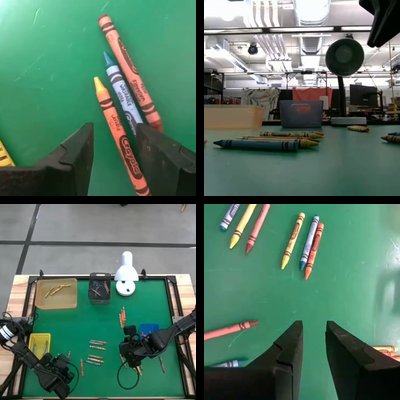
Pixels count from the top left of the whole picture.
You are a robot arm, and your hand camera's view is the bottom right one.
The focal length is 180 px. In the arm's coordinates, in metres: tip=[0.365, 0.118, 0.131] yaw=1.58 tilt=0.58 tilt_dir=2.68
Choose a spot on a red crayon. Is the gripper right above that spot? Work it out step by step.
Red crayon: at (215, 333)
Spot straight below the gripper: (279, 329)
Offset right in the image ≈ -0.077 m
Offset up in the image ≈ -0.005 m
Image right, in the arm's axes = (cos(yaw), sin(yaw)) = (cos(1.58), sin(1.58)) = (-0.009, 1.000)
Image up, in the arm's axes = (-sin(yaw), cos(yaw)) = (-1.000, -0.009)
Move = offset right × image right + offset up × image up = -0.077 × (-0.009, 1.000) + (-0.005) × (-1.000, -0.009) = (0.006, -0.077) m
Target = tip + move = (0.365, 0.118) + (0.006, -0.077) = (0.371, 0.041) m
Distance to move = √(0.006² + (-0.077)²) = 0.077 m
Lined up (within 0.02 m)? 0.077 ≥ 0.02, so no
